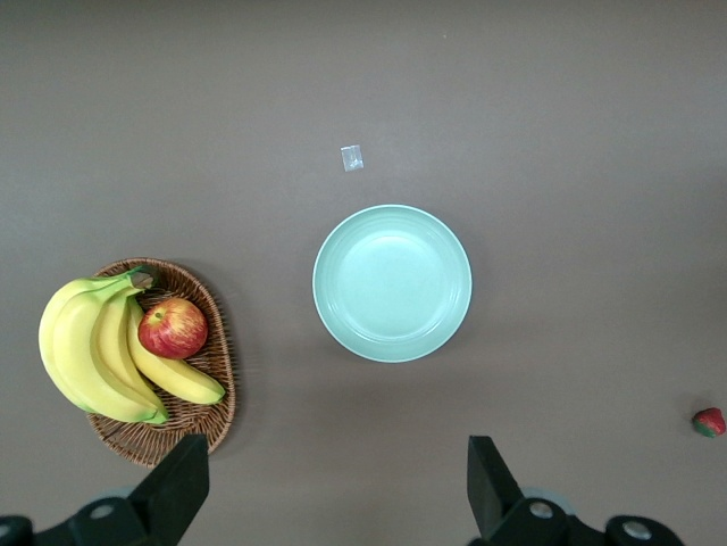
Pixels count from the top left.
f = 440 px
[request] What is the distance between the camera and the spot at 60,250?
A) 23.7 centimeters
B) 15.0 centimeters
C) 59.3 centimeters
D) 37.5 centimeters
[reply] C) 59.3 centimeters
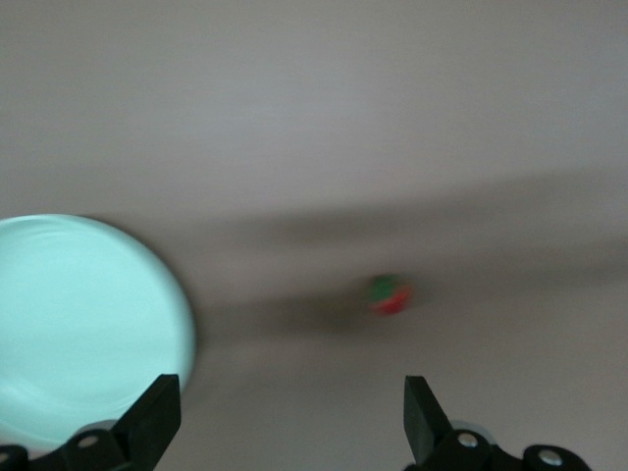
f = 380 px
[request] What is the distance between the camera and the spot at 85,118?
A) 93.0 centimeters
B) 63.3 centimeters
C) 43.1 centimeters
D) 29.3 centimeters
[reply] D) 29.3 centimeters
